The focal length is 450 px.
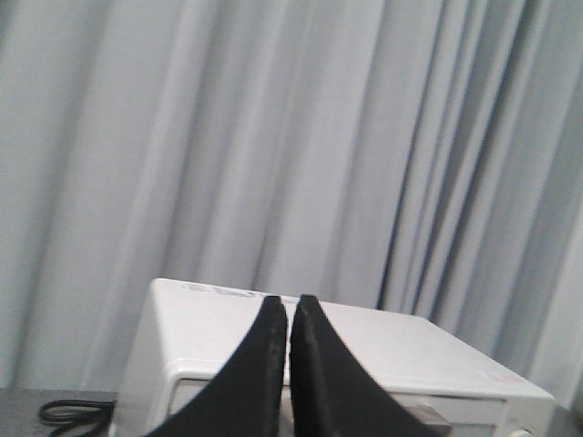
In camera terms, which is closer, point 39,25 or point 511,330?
point 39,25

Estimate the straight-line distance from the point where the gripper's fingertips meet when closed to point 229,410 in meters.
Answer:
0.052

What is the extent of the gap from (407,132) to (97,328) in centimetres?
55.2

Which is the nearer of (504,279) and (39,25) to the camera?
(39,25)

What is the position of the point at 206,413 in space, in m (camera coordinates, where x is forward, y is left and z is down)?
(0.064, 0.012, 0.030)

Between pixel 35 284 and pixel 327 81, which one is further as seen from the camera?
pixel 327 81

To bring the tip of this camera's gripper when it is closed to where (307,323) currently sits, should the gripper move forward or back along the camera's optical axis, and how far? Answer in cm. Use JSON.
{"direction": "back", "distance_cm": 2.2}

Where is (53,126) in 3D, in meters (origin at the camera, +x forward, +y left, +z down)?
(0.550, 0.290, -0.090)

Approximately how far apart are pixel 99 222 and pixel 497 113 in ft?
2.290

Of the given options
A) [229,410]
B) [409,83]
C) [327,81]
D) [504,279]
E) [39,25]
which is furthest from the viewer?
[504,279]

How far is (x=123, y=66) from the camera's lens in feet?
1.930

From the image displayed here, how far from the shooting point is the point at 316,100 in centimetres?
68.5

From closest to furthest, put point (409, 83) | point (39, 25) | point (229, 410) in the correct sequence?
point (229, 410)
point (39, 25)
point (409, 83)

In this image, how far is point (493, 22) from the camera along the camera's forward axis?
0.792 m

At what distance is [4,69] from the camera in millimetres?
519

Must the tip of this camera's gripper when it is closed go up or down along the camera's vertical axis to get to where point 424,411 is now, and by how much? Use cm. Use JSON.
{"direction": "down", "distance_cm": 13.1}

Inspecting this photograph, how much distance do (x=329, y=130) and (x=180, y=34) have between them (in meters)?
0.250

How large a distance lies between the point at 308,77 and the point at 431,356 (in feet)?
1.444

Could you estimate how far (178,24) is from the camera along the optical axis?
0.590 metres

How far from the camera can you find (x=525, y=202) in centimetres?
87.0

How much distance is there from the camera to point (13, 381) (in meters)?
0.573

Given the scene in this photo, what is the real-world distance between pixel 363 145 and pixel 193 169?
0.280 meters

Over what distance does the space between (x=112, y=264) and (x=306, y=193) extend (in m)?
0.292

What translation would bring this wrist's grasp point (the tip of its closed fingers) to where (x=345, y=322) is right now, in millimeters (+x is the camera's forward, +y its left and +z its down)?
(364, -58, 98)

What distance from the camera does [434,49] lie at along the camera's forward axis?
75.4 centimetres

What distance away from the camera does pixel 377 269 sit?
0.765m

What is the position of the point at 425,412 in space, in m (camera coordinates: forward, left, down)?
(0.349, -0.103, 0.164)
